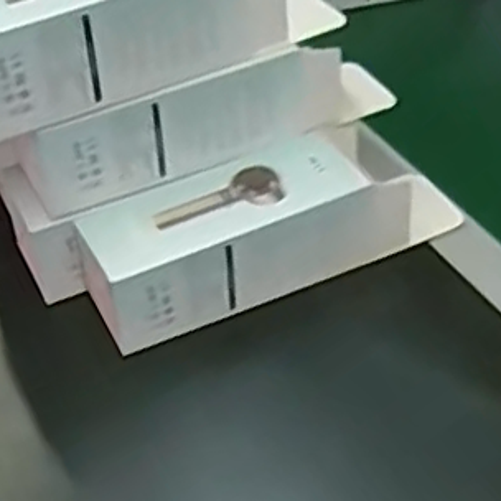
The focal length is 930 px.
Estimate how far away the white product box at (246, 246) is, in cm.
54.9
